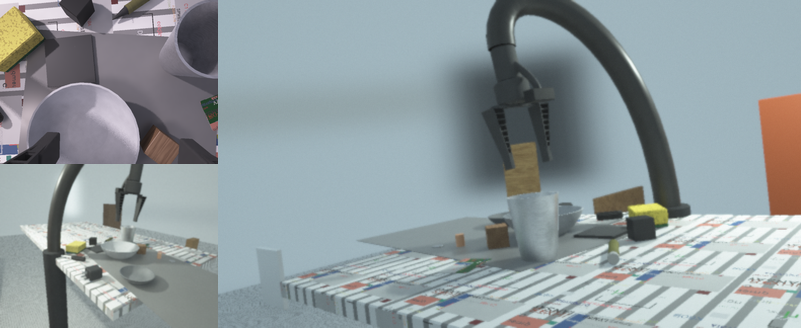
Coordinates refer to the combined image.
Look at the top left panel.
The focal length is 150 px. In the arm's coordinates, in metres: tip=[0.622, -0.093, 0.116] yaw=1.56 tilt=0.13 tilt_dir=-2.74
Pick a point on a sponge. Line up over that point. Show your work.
Sponge: at (17, 38)
Spot straight below the gripper: (117, 116)
Error right in the picture: about -0.168 m
Error up in the picture: about 0.119 m
Picture right, in the arm's axes = (cos(yaw), sin(yaw)) = (cos(1.56), sin(1.56)) = (0.011, 1.000)
Picture up, in the arm's axes = (-sin(yaw), cos(yaw)) = (-1.000, 0.011)
Move = error right * picture right + error up * picture up = -0.168 * (0.011, 1.000) + 0.119 * (-1.000, 0.011) = (-0.121, -0.167) m
Target = tip + move = (0.622, -0.093) + (-0.121, -0.167) = (0.501, -0.260) m
Length of the move = sqrt((-0.121)^2 + (-0.167)^2) = 0.206 m
Lined up before the move (within 0.02 m)? 0.206 >= 0.02, so no
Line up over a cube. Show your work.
Cube: at (159, 146)
Spot straight below the gripper: (117, 116)
Error right in the picture: about 0.062 m
Error up in the picture: about -0.036 m
Picture right, in the arm's axes = (cos(yaw), sin(yaw)) = (cos(1.56), sin(1.56)) = (0.011, 1.000)
Picture up, in the arm's axes = (-sin(yaw), cos(yaw)) = (-1.000, 0.011)
Move = error right * picture right + error up * picture up = 0.062 * (0.011, 1.000) + (-0.036) * (-1.000, 0.011) = (0.037, 0.062) m
Target = tip + move = (0.622, -0.093) + (0.037, 0.062) = (0.659, -0.031) m
Length of the move = sqrt(0.037^2 + 0.062^2) = 0.072 m
Lined up before the move (within 0.02 m)? 0.072 >= 0.02, so no
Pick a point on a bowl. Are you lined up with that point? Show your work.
Bowl: at (87, 125)
Spot straight below the gripper: (117, 116)
Error right in the picture: about -0.052 m
Error up in the picture: about -0.021 m
Picture right, in the arm's axes = (cos(yaw), sin(yaw)) = (cos(1.56), sin(1.56)) = (0.011, 1.000)
Picture up, in the arm's axes = (-sin(yaw), cos(yaw)) = (-1.000, 0.011)
Move = error right * picture right + error up * picture up = -0.052 * (0.011, 1.000) + (-0.021) * (-1.000, 0.011) = (0.020, -0.052) m
Target = tip + move = (0.622, -0.093) + (0.020, -0.052) = (0.642, -0.145) m
Length of the move = sqrt(0.020^2 + (-0.052)^2) = 0.056 m
Lined up (within 0.02 m)? 0.056 >= 0.02, so no
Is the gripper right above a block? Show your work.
Block: at (78, 10)
Spot straight below the gripper: (117, 116)
Error right in the picture: about -0.070 m
Error up in the picture: about 0.166 m
Picture right, in the arm's axes = (cos(yaw), sin(yaw)) = (cos(1.56), sin(1.56)) = (0.011, 1.000)
Picture up, in the arm's axes = (-sin(yaw), cos(yaw)) = (-1.000, 0.011)
Move = error right * picture right + error up * picture up = -0.070 * (0.011, 1.000) + 0.166 * (-1.000, 0.011) = (-0.167, -0.068) m
Target = tip + move = (0.622, -0.093) + (-0.167, -0.068) = (0.455, -0.161) m
Length of the move = sqrt((-0.167)^2 + (-0.068)^2) = 0.180 m
Lined up (within 0.02 m)? 0.180 >= 0.02, so no
